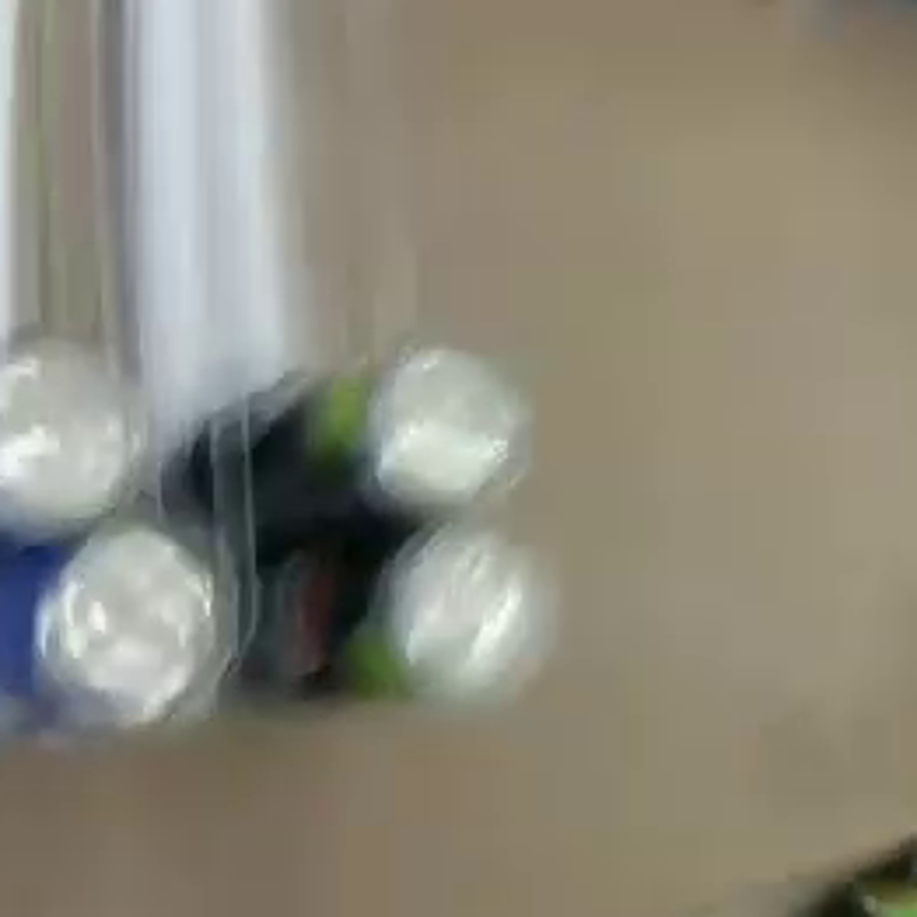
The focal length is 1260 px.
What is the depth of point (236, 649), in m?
0.469
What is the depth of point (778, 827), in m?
0.673
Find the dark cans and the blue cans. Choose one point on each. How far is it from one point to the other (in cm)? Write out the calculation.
Dark cans: pixel (449, 428), depth ≈ 37.2 cm
Blue cans: pixel (89, 547), depth ≈ 30.5 cm
Difference in the image plane ≈ 9.7 cm
Depth difference = 37.2 - 30.5 = 6.7 cm
Total distance = √(difference in the image plane² + depth difference²) = √(9.7² + 6.7²) = 11.8 cm
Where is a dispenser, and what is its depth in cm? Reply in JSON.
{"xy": [1, 54], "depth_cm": 43.6}
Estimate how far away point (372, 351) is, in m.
0.538
